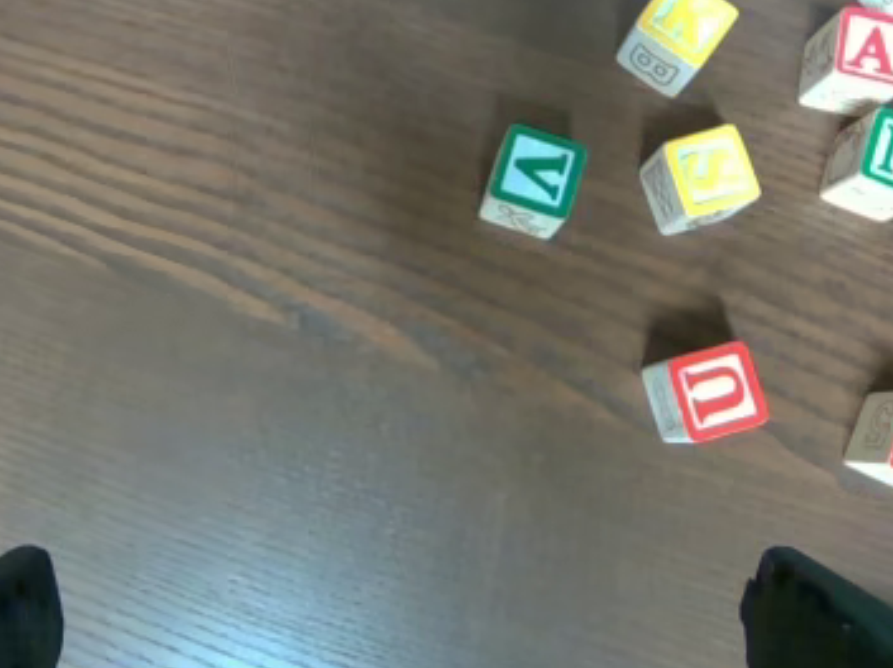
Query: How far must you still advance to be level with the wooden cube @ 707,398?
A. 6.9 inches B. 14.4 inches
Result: A
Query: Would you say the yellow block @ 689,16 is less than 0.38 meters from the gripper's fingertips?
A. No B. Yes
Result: B
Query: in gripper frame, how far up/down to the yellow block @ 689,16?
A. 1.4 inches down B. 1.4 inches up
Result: B
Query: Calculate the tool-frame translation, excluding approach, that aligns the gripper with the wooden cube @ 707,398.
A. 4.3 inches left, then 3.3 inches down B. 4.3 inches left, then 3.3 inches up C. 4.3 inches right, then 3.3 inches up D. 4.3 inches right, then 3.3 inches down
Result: D
